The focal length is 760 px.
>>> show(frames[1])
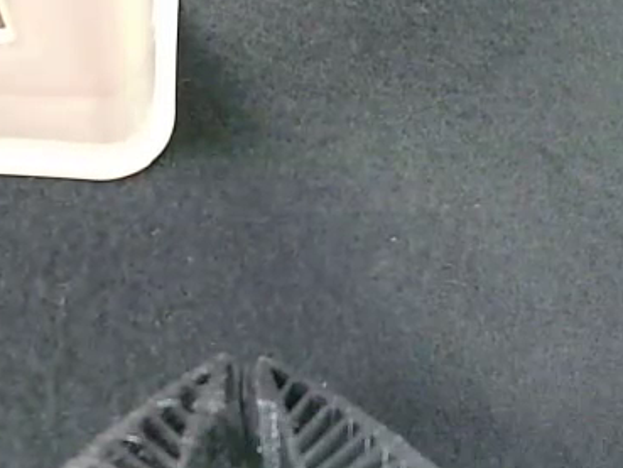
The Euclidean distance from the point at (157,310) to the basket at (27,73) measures 6 centimetres.
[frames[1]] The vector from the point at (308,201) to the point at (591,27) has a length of 10 centimetres.
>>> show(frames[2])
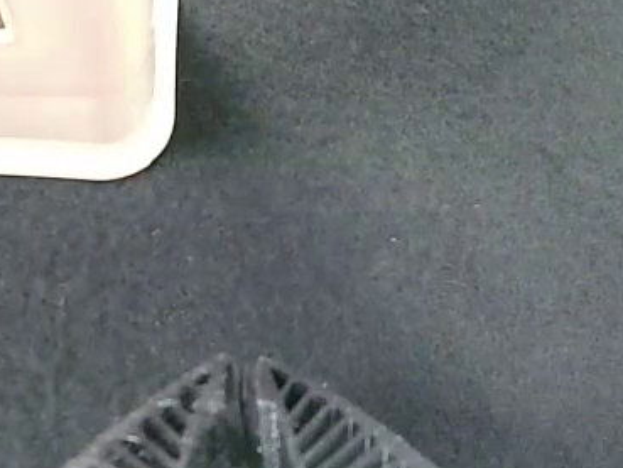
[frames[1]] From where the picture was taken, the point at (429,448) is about 17 centimetres away.
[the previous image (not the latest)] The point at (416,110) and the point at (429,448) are 9 centimetres apart.
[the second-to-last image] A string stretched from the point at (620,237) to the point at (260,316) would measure 9 centimetres.
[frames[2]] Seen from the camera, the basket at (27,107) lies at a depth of 16 centimetres.
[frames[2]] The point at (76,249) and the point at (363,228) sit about 7 centimetres from each other.
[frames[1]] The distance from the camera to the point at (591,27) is 22 centimetres.
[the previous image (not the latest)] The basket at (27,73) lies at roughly 15 centimetres from the camera.
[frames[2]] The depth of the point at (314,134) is 19 centimetres.
